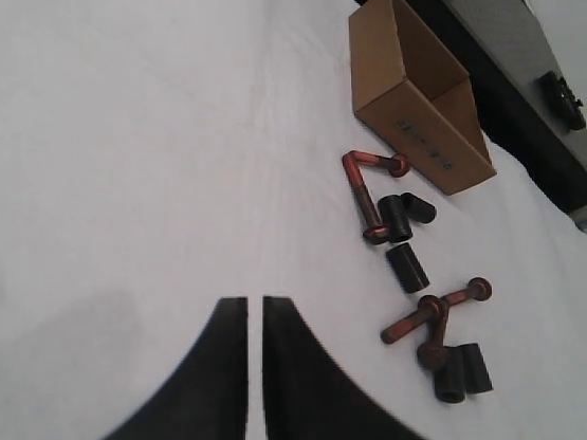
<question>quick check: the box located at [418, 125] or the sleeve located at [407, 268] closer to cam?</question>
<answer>The sleeve is closest.</answer>
